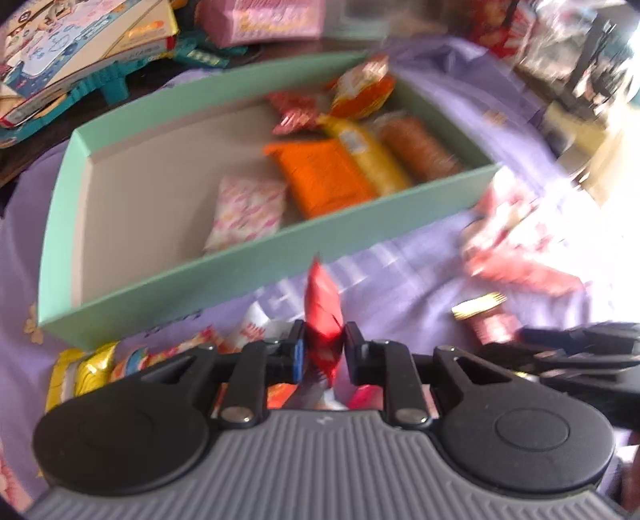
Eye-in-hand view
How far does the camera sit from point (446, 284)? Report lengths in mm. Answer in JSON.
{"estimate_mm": 220}
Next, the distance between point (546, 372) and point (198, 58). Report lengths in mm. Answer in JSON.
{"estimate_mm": 538}
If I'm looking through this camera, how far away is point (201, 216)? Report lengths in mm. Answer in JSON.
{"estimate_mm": 238}
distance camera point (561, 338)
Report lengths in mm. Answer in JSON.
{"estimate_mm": 155}
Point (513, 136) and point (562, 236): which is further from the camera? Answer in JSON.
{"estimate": "point (513, 136)"}
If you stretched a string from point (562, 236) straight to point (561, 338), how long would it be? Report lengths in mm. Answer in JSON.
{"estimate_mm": 167}
